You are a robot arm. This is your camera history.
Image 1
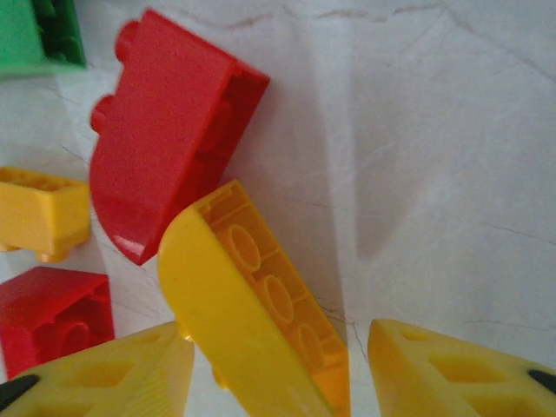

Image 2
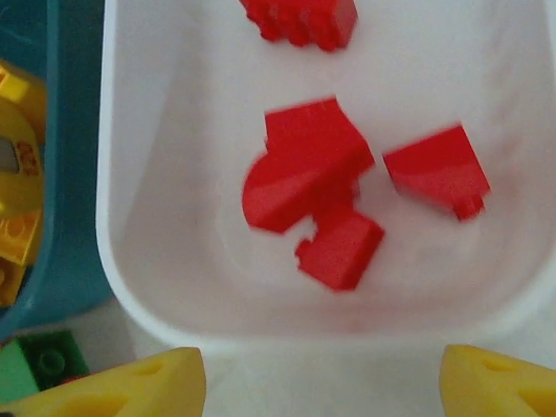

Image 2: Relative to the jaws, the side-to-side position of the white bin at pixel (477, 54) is 7 centimetres right.
